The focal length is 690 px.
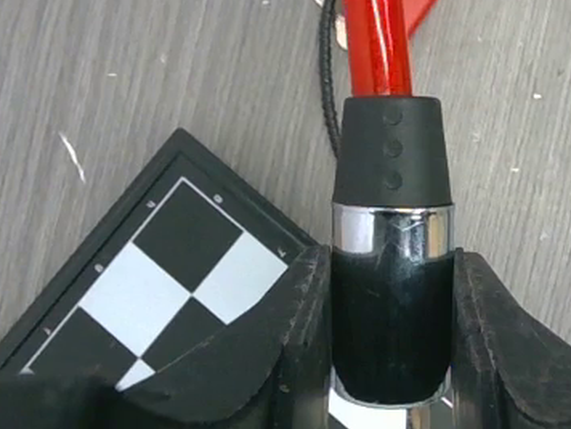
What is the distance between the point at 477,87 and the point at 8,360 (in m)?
0.239

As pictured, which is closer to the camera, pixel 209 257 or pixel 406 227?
pixel 406 227

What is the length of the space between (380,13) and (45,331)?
23.9 cm

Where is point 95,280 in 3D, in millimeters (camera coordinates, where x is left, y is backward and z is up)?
(80, -318, -28)

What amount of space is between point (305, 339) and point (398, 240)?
38 millimetres

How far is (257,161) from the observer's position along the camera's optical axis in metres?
0.322

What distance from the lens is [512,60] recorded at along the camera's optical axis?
0.979ft

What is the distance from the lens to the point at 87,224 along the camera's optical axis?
0.338 metres

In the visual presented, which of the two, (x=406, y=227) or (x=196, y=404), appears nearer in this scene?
(x=196, y=404)

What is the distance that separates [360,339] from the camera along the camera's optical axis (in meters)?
0.131

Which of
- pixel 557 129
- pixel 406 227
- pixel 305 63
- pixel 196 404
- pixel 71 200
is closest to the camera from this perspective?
pixel 196 404

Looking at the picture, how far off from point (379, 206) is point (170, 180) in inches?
7.66

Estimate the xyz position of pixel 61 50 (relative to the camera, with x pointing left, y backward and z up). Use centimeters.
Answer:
(10.2, -33.8, 7.6)

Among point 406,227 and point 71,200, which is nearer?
point 406,227

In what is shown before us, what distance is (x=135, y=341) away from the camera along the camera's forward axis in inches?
12.39

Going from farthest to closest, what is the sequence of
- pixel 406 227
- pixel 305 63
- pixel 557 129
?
pixel 305 63 > pixel 557 129 > pixel 406 227

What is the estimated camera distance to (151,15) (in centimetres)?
33.0

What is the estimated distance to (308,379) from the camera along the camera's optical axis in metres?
0.096

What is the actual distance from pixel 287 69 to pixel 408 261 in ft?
0.678

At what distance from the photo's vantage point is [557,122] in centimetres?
29.5

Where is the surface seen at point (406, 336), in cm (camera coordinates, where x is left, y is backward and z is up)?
(-2.3, -12.9, -2.3)

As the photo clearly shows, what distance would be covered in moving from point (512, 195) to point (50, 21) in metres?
0.228

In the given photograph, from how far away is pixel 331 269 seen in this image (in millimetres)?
130
